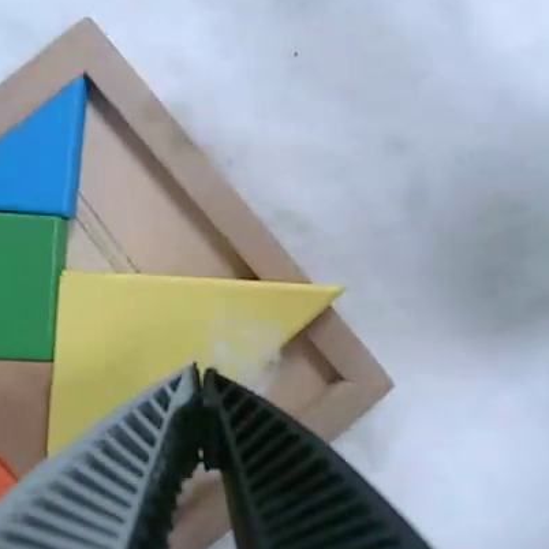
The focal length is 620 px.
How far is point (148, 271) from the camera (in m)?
0.16
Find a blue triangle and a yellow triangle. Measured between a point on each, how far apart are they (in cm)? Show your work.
Blue triangle: pixel (27, 172), depth ≈ 15.0 cm
Yellow triangle: pixel (131, 329), depth ≈ 15.0 cm
Gap across the image ≈ 4.6 cm
Depth gap = 15.0 − 15.0 = 0.0 cm
Straight-line distance = √(gap across the image² + depth gap²) = √(4.6² + 0.0²) = 4.6 cm
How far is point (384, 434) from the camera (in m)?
0.16
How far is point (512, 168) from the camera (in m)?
0.16
